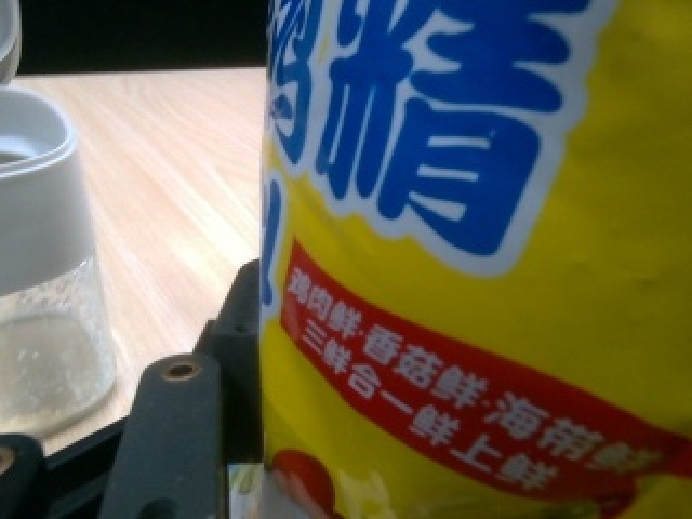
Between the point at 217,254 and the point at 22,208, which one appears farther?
the point at 217,254

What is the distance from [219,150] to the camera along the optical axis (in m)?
0.405

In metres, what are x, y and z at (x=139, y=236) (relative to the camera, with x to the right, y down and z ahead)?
(-0.127, -0.014, 0.282)

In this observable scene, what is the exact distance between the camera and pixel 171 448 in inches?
2.46

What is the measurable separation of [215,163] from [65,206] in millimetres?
263

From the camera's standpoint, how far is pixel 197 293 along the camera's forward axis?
0.249m

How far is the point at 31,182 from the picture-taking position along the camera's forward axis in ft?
0.377

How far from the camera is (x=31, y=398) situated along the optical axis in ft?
0.507

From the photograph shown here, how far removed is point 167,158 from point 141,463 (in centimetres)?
35.5

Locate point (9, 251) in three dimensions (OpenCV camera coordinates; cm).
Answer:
(-8.9, -0.2, 11.8)

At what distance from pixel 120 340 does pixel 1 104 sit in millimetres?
111

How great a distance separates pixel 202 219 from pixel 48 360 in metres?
0.170

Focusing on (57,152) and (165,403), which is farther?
(57,152)

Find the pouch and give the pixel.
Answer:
[535, 269]

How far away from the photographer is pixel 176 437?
0.064m

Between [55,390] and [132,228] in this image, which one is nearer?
[55,390]

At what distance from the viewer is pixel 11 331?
0.450ft

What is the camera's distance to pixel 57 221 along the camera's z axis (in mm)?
127
